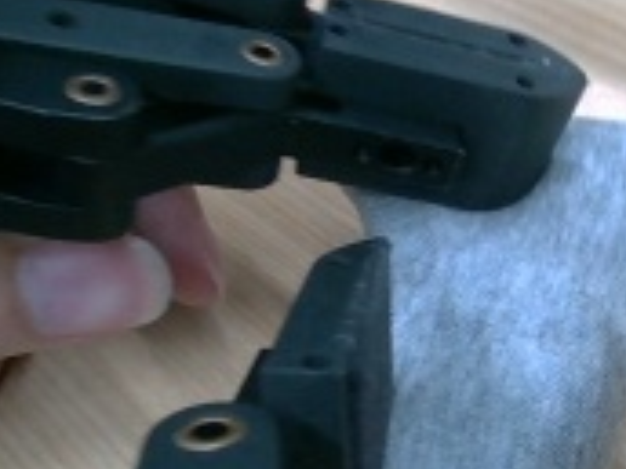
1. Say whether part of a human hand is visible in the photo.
Yes, at the left.
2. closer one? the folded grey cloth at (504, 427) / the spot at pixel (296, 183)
the folded grey cloth at (504, 427)
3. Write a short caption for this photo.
Black gripper beside grey fabric
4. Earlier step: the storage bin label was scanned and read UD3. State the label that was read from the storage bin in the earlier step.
The storage bin label read UD3.
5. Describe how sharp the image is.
Soft and slightly blurry.
